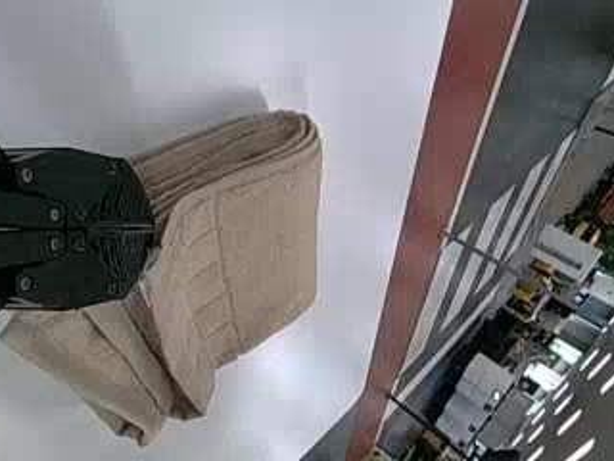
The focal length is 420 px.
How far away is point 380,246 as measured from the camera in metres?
0.553

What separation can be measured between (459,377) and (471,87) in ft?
23.305

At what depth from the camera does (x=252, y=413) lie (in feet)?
1.719

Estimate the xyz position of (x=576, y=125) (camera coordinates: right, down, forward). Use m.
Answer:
(3.642, -1.417, 5.704)

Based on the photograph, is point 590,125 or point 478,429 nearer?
point 590,125

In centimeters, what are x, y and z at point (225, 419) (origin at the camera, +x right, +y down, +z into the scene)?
(-9.5, 22.1, 48.1)

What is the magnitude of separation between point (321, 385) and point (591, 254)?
7374 mm

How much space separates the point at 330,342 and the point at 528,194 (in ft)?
18.831

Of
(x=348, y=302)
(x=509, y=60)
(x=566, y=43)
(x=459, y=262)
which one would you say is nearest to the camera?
(x=348, y=302)

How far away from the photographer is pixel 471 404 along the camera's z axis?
8.079 metres

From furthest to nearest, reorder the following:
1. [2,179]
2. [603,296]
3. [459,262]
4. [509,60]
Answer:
[603,296]
[459,262]
[509,60]
[2,179]

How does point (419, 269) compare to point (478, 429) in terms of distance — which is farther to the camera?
point (478, 429)

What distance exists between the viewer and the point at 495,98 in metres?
2.961

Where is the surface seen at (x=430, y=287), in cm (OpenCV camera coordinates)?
(124.3, 57.1, 423.7)

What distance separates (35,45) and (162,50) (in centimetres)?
6.0

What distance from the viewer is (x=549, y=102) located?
4.099m

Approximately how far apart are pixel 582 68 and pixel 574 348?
24.899ft

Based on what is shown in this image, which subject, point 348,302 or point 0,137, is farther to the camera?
point 348,302

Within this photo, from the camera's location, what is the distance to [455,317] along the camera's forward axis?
20.503ft

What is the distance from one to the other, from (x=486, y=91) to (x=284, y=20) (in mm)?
2863

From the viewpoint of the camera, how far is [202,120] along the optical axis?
25.5 cm

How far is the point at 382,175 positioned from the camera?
458 mm

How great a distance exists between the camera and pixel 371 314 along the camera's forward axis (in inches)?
26.12
